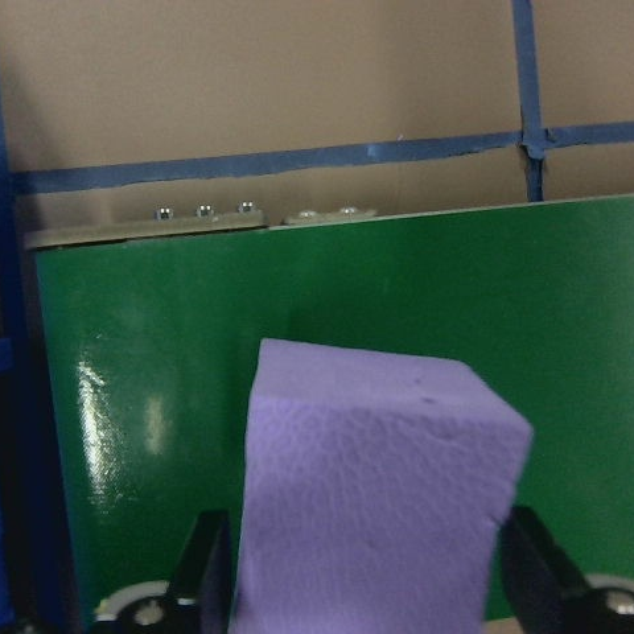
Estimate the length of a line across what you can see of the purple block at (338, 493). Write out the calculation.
Actual size ≈ 5.9 cm
Edges: (245, 486), (509, 507)
Size in the image = sqrt((509 - 245)^2 + (507 - 486)^2) = 265 px
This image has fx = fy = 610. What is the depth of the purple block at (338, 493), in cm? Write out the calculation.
Depth = focal length * actual size / size in the image = 610 * 5.9 / 265 = 13.6 cm
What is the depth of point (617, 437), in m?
0.222
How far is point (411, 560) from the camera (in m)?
0.138
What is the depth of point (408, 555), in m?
0.138
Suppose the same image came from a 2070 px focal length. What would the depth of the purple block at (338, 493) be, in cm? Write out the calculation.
Depth = focal length * actual size / size in the image = 2070 * 5.9 / 265 = 46.1 cm
